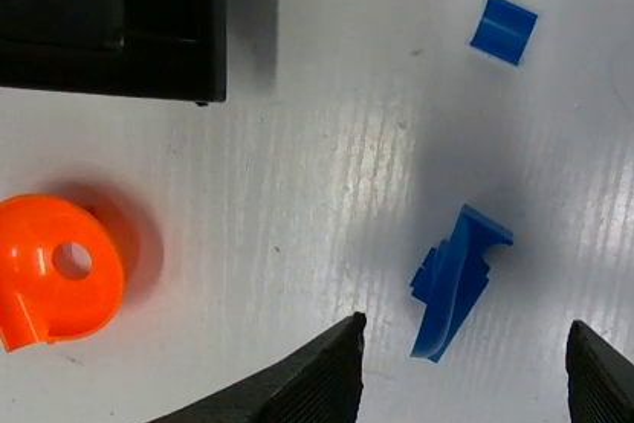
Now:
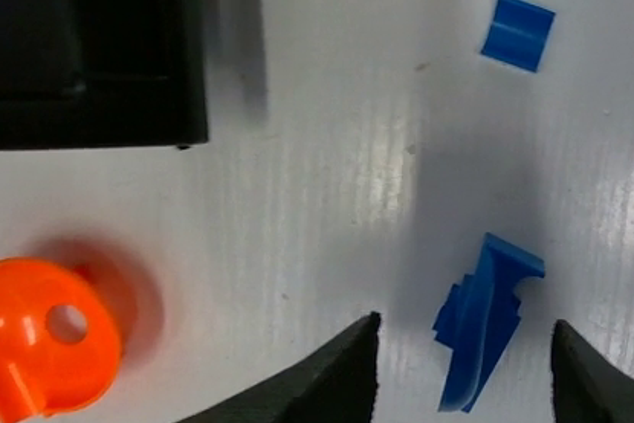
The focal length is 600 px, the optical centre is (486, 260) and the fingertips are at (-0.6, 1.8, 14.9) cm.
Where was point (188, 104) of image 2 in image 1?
[212, 67]
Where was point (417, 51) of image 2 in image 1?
[414, 38]
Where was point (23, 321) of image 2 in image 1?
[34, 253]
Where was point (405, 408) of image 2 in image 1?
[379, 359]
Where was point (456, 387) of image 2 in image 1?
[426, 338]
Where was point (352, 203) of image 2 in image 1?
[345, 170]
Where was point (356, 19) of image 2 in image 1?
[362, 5]
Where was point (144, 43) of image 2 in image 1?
[179, 9]
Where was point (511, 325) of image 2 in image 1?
[480, 286]
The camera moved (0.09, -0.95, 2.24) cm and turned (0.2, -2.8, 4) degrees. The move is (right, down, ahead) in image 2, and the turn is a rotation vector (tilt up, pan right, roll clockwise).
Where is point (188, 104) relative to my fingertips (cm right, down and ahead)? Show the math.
In image 1: (212, 67)
Lens distortion: small
Corrected for the turn = (212, 67) rotated by (-0.2, 2.8, -4) degrees = (235, 91)
Shift in x = 235 - 188 = 47 px
Pixels from centre = 235 - 486 = -251 px
Depth = (focal length · move right - pixels from centre · move ahead) / shift = (600 · 0.09 - (-251) · 2.24) / 47 = (54 - (-562.24)) / 47 = 616.24 / 47 = 13.1 cm
Right of the camera = (x - centre x) · depth / focal length = (188 - 486) · 13.1 / 600 = -6.5 cm
Down from the camera = (y - centre y) · depth / focal length = (104 - 260) · 13.1 / 600 = -3.4 cm
Offset = (right, down, depth) - fingertips = (-6.5, -3.4, 13.1) - (-0.6, 1.8, 14.9) = (-5.9, -5.2, -1.8) cm
Between the fingers? no
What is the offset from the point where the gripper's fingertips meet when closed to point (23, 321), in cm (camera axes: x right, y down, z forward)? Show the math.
In image 1: (34, 253)
Lens distortion: small
Corrected for the turn = (34, 253) rotated by (-0.2, 2.8, -4) degrees = (79, 285)
Shift in x = 79 - 23 = 56 px
Pixels from centre = 79 - 486 = -407 px
Depth = (focal length · move right - pixels from centre · move ahead) / shift = (600 · 0.09 - (-407) · 2.24) / 56 = (54 - (-911.68)) / 56 = 965.68 / 56 = 17.2 cm
Right of the camera ≈ -13.5 cm
Down from the camera ≈ 1.8 cm
Offset = (right, down, depth) - fingertips = (-13.5, 1.8, 17.2) - (-0.6, 1.8, 14.9) = (-12.9, 0.0, 2.3) cm
Between the fingers? no
